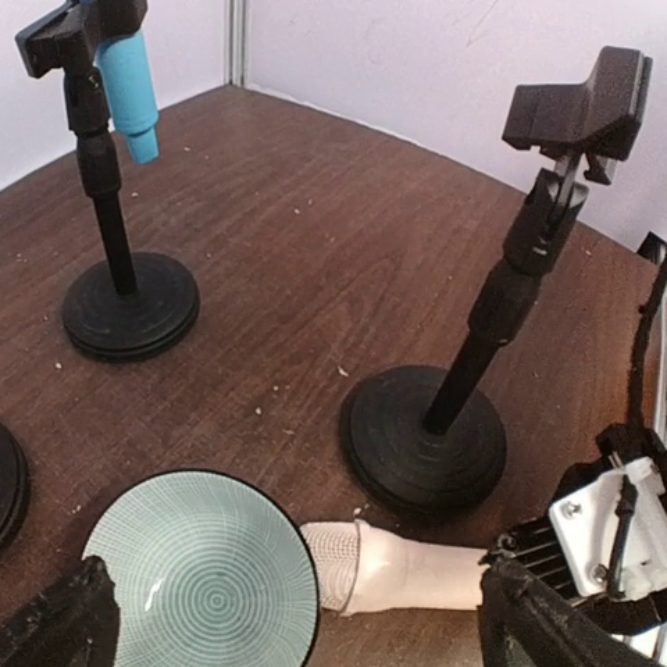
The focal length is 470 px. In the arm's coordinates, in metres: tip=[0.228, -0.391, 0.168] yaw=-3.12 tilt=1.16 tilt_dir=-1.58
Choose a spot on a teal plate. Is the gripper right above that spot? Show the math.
Teal plate: pixel (209, 563)
Spot straight below the gripper: (278, 644)
Error right in the picture ≈ -0.036 m
Error up in the picture ≈ 0.041 m
Picture right, in the arm's axes = (cos(yaw), sin(yaw)) = (cos(-3.12), sin(-3.12)) = (-1.000, -0.022)
Picture up, in the arm's axes = (-sin(yaw), cos(yaw)) = (0.022, -1.000)
Move = error right × picture right + error up × picture up = -0.036 × (-1.000, -0.022) + 0.041 × (0.022, -1.000) = (0.037, -0.040) m
Goal = tip + move = (0.228, -0.391) + (0.037, -0.040) = (0.265, -0.431) m
Length of the move = √(0.037² + (-0.040)²) = 0.054 m
Lined up (within 0.02 m)? 0.054 ≥ 0.02, so no
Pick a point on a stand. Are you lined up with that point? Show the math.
Stand: pixel (425, 459)
Spot straight below the gripper: (278, 644)
Error right in the picture ≈ 0.084 m
Error up in the picture ≈ 0.107 m
Picture right, in the arm's axes = (cos(yaw), sin(yaw)) = (cos(-3.12), sin(-3.12)) = (-1.000, -0.022)
Picture up, in the arm's axes = (-sin(yaw), cos(yaw)) = (0.022, -1.000)
Move = error right × picture right + error up × picture up = 0.084 × (-1.000, -0.022) + 0.107 × (0.022, -1.000) = (-0.082, -0.109) m
Goal = tip + move = (0.228, -0.391) + (-0.082, -0.109) = (0.146, -0.500) m
Length of the move = √((-0.082)² + (-0.109)²) = 0.136 m
Lined up (within 0.02 m)? 0.136 ≥ 0.02, so no
